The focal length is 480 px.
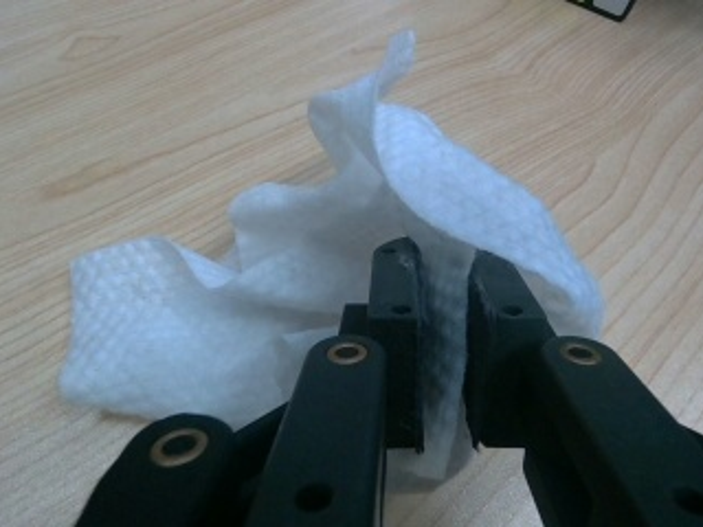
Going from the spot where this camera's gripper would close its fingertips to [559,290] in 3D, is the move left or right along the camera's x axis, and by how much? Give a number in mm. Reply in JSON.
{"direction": "right", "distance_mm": 22}

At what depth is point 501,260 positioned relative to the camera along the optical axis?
93mm

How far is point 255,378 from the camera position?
102 millimetres

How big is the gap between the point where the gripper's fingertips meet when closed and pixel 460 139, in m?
0.08

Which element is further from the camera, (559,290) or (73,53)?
(73,53)

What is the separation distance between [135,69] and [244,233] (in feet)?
0.31

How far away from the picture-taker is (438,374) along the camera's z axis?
3.49 inches

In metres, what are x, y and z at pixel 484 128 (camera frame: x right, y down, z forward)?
(0.048, -0.049, 0.170)

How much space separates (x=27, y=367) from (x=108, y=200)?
51 millimetres

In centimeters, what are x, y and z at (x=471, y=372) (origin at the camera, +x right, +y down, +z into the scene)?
(2.1, 1.9, 8.2)

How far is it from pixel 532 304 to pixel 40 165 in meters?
0.15

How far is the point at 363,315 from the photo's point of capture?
0.272ft

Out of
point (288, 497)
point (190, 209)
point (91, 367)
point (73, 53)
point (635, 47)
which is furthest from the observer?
point (635, 47)

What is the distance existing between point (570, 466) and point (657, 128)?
168 mm

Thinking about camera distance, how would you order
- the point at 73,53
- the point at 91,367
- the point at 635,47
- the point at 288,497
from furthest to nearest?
the point at 635,47 → the point at 73,53 → the point at 91,367 → the point at 288,497

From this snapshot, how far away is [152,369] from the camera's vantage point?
103 mm

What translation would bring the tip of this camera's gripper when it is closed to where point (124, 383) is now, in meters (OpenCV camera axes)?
(-0.071, 0.020, 0.000)

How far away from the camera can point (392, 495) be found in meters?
0.10

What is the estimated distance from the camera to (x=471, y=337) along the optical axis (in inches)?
3.31

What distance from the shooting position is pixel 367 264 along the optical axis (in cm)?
11.1

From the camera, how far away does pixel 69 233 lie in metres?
0.14

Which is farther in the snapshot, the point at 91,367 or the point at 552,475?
the point at 91,367

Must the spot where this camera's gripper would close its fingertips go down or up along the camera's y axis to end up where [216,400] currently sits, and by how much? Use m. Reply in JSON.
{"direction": "down", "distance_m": 0.020}

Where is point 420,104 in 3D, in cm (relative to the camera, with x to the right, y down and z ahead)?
(2.6, -5.9, 17.4)

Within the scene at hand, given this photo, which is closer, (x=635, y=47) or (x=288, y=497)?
(x=288, y=497)

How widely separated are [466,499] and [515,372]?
5.0 cm

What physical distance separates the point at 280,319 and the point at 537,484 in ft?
0.21
